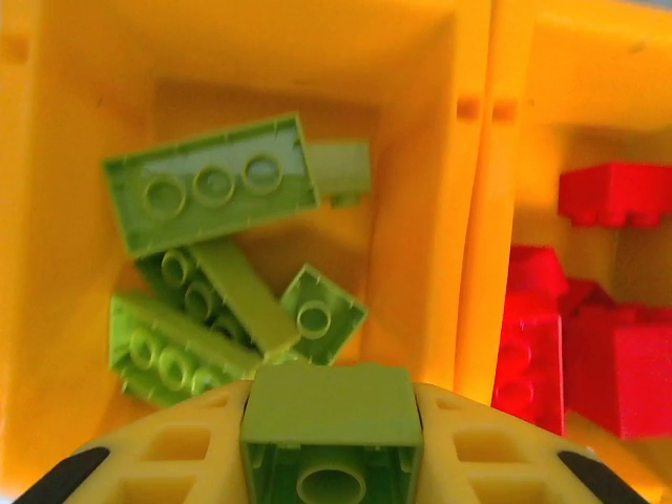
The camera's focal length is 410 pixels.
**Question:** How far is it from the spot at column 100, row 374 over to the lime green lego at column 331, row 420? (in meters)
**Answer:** 0.110 meters

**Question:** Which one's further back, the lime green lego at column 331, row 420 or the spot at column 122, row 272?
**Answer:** the spot at column 122, row 272

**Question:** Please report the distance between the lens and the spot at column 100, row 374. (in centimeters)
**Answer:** 14.4 centimeters

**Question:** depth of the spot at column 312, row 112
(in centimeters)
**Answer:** 17.8 centimeters

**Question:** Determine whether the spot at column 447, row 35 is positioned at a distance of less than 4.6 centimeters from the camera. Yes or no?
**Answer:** no

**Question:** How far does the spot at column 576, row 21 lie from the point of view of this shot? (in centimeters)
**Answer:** 11.0 centimeters

